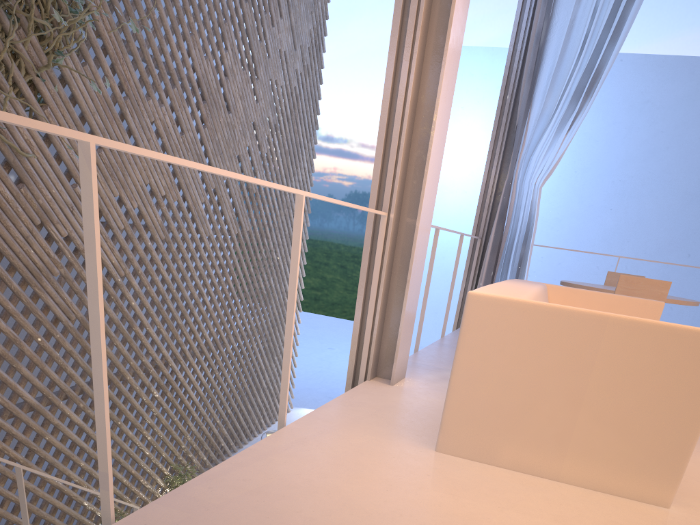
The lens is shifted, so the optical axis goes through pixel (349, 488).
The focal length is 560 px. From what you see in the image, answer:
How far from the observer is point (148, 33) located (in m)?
2.64

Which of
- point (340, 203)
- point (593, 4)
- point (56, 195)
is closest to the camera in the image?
point (340, 203)

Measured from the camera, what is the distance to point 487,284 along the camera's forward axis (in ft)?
10.4

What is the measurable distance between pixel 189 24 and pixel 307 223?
2.39m

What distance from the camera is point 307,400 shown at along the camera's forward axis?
6462 mm

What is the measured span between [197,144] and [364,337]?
2295 millimetres

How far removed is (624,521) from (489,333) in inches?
17.8

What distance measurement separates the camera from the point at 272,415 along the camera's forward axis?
547cm

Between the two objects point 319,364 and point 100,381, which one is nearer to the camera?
point 100,381

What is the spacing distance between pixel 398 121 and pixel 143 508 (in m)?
1.29

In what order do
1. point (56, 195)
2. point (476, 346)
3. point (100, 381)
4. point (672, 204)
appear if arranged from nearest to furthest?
1. point (100, 381)
2. point (476, 346)
3. point (56, 195)
4. point (672, 204)

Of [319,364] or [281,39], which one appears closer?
[281,39]

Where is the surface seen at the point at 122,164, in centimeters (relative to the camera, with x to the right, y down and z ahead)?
(-107, -152, 264)

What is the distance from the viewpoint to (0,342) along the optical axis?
3760mm

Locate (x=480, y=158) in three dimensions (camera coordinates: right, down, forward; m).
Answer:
(1.97, -4.97, 8.48)

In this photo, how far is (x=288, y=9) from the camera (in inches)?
157

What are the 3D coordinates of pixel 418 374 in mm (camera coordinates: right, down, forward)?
(242, -400, 1979)

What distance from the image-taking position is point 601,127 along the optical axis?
25.8 ft

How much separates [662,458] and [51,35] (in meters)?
2.54

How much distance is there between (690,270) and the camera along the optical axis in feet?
26.5

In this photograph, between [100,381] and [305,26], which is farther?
[305,26]

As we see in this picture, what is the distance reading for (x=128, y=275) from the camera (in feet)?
9.43

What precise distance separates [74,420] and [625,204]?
27.5 feet
